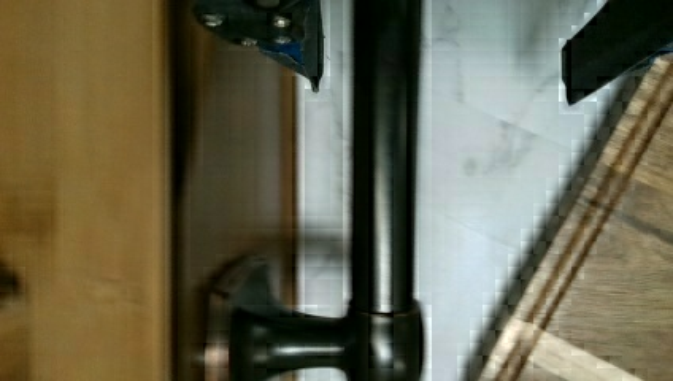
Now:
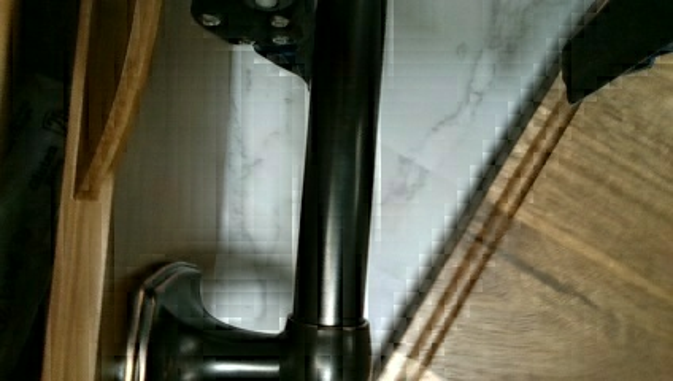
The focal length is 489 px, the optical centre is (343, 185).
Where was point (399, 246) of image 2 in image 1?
[507, 213]
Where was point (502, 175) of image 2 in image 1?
[616, 135]
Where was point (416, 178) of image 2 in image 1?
[522, 143]
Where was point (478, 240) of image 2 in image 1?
[593, 204]
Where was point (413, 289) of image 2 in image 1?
[527, 251]
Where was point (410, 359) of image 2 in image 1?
[525, 323]
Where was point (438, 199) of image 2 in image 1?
[546, 162]
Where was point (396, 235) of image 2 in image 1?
[503, 202]
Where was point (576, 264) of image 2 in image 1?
out of view
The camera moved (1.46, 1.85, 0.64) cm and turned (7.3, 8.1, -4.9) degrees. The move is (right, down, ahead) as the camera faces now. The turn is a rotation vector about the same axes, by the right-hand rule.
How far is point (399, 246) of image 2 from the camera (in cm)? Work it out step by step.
Match in image 1: (507, 213)
Lens distortion: small
With the camera's turn undone = (507, 213) rotated by (-7.3, -8.1, 4.9) degrees = (430, 285)
Shift in y = 285 - 246 = 39 px
Pixels from centre = 285 - 185 = 100 px
Depth = (focal length * move down - pixels from centre * move ahead) / shift = (489 * 1.85 - 100 * 0.64) / 39 = (904.65 - 64) / 39 = 840.65 / 39 = 21.6 cm
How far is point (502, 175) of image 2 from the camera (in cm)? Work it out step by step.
Match in image 1: (616, 135)
Lens distortion: small
With the camera's turn undone = (616, 135) rotated by (-7.3, -8.1, 4.9) degrees = (531, 218)
Shift in y = 218 - 175 = 43 px
Pixels from centre = 218 - 185 = 33 px
Depth = (focal length * move down - pixels from centre * move ahead) / shift = (489 * 1.85 - 33 * 0.64) / 43 = (904.65 - 21.12) / 43 = 883.53 / 43 = 20.5 cm
